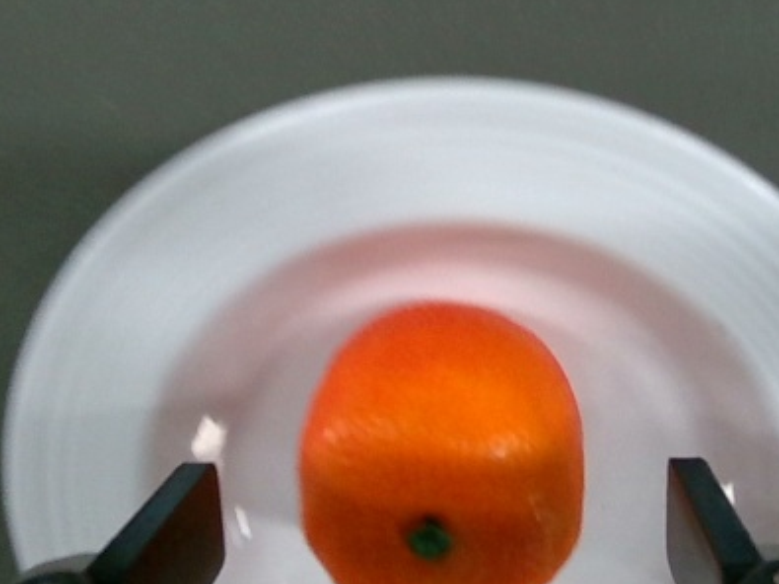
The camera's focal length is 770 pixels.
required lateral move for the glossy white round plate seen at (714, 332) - Right.
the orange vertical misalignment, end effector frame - Up by 20 mm.
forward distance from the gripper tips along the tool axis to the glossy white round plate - 14 mm.
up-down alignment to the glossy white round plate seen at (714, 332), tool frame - Up by 36 mm.
